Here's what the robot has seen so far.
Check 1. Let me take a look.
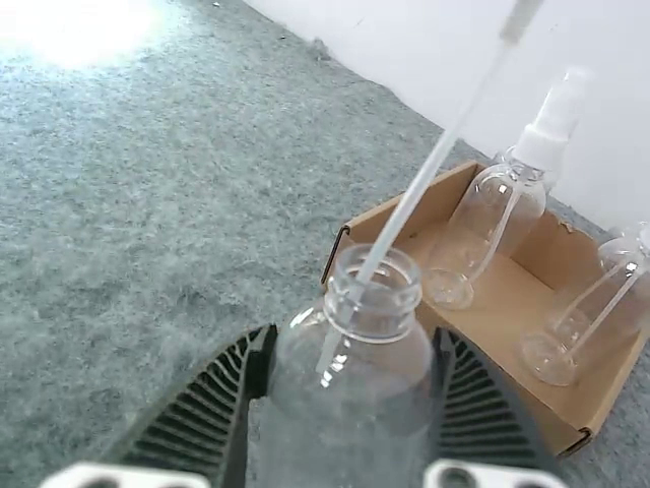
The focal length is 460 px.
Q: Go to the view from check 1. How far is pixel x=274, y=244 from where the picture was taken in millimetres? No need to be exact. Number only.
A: 299
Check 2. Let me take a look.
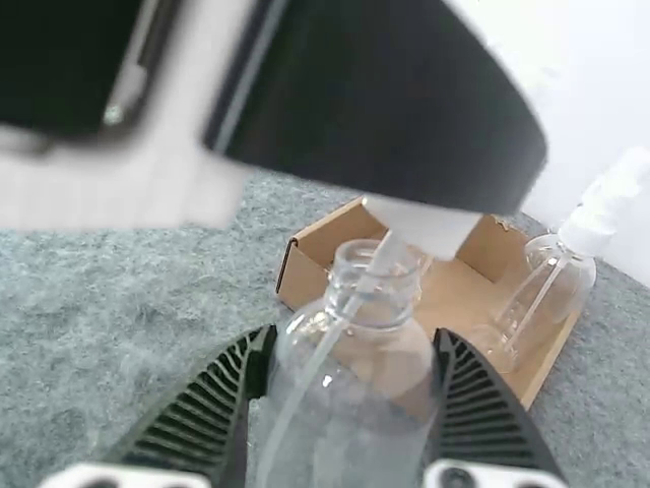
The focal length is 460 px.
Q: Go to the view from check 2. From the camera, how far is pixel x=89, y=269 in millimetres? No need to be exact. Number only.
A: 285
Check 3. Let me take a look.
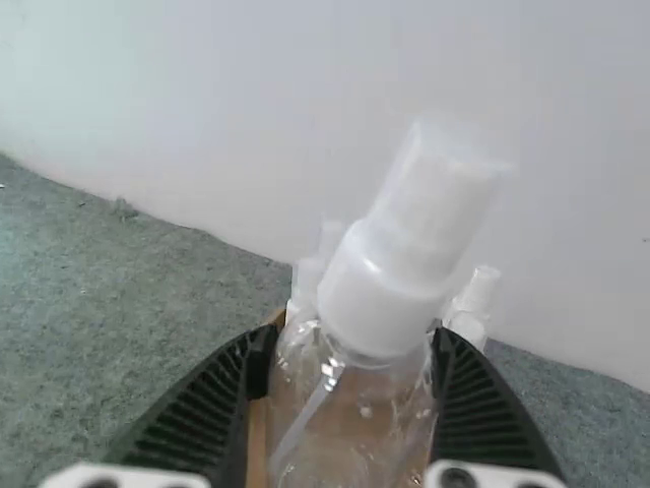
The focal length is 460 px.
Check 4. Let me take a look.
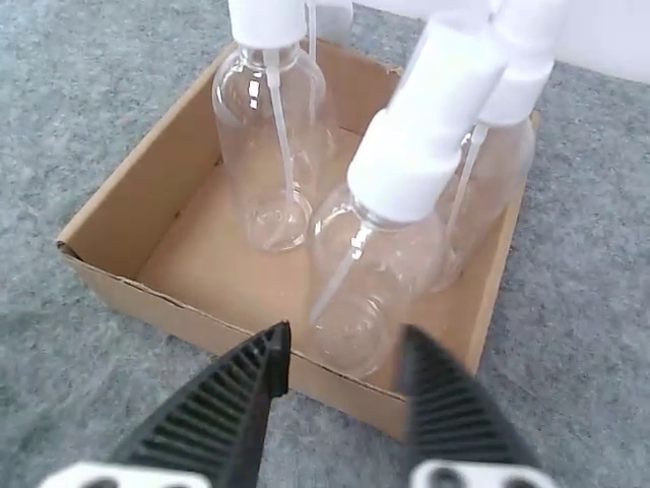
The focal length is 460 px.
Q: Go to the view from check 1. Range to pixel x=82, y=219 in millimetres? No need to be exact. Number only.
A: 284
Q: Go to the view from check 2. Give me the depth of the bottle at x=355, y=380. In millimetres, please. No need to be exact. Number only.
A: 104
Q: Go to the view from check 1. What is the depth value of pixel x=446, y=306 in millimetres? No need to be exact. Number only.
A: 293
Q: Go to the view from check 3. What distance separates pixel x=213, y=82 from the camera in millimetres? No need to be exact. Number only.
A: 412
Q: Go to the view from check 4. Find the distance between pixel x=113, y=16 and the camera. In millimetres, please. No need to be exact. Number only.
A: 312
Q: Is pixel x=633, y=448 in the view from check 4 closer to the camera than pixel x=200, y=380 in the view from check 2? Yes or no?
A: No.
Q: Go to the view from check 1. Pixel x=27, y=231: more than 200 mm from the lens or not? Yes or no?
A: Yes.
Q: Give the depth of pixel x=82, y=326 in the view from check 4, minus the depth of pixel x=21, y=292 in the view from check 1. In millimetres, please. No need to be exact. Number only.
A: -34
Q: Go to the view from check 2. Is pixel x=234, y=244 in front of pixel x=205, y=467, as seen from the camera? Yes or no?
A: No.
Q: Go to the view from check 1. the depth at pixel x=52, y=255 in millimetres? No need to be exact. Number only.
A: 262
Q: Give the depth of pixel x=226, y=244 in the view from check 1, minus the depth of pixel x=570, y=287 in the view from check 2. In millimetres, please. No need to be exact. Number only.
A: 41
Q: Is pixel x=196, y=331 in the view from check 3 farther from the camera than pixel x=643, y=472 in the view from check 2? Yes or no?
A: Yes.
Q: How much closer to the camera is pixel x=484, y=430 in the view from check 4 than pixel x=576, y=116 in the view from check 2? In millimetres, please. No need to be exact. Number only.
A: 297
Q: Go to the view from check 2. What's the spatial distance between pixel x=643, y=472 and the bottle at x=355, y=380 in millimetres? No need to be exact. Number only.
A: 270
